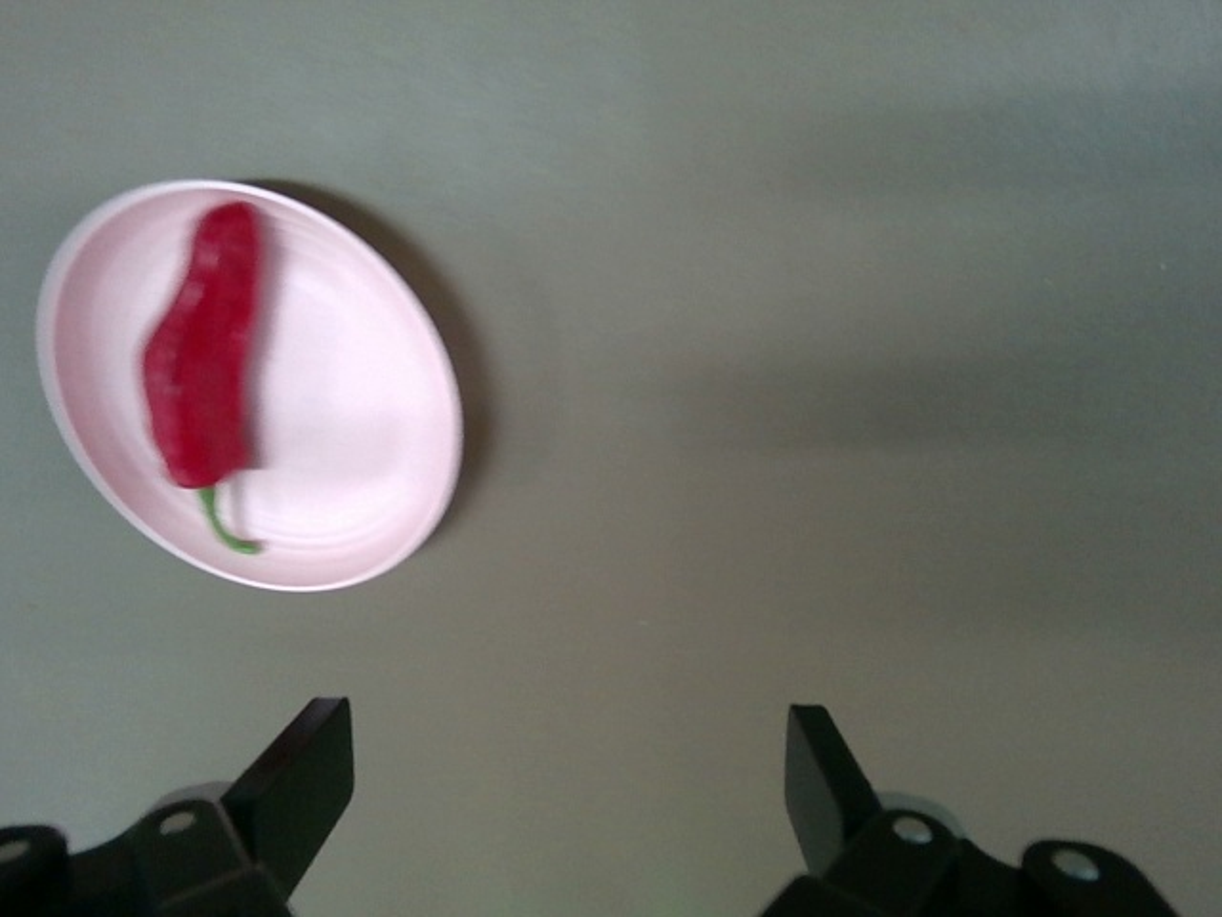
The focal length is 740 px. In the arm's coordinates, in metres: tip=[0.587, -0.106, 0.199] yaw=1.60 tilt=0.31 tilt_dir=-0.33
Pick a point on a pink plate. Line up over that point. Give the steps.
Pink plate: pixel (346, 491)
Spot straight below the gripper: (641, 441)
Error right in the image: about -0.148 m
Error up in the image: about -0.028 m
Image right, in the arm's axes = (cos(yaw), sin(yaw)) = (cos(1.60), sin(1.60)) = (-0.029, 1.000)
Image up, in the arm's axes = (-sin(yaw), cos(yaw)) = (-1.000, -0.029)
Move = error right * image right + error up * image up = -0.148 * (-0.029, 1.000) + (-0.028) * (-1.000, -0.029) = (0.032, -0.147) m
Goal = tip + move = (0.587, -0.106) + (0.032, -0.147) = (0.619, -0.253) m
Length of the move = sqrt(0.032^2 + (-0.147)^2) = 0.150 m
Already lined up (within 0.02 m)? 0.150 >= 0.02, so no
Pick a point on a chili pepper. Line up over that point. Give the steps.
Chili pepper: pixel (197, 348)
Spot straight below the gripper: (641, 441)
Error right in the image: about -0.193 m
Error up in the image: about 0.052 m
Image right, in the arm's axes = (cos(yaw), sin(yaw)) = (cos(1.60), sin(1.60)) = (-0.029, 1.000)
Image up, in the arm's axes = (-sin(yaw), cos(yaw)) = (-1.000, -0.029)
Move = error right * image right + error up * image up = -0.193 * (-0.029, 1.000) + 0.052 * (-1.000, -0.029) = (-0.046, -0.195) m
Goal = tip + move = (0.587, -0.106) + (-0.046, -0.195) = (0.541, -0.301) m
Length of the move = sqrt((-0.046)^2 + (-0.195)^2) = 0.200 m
Already lined up (within 0.02 m)? 0.200 >= 0.02, so no
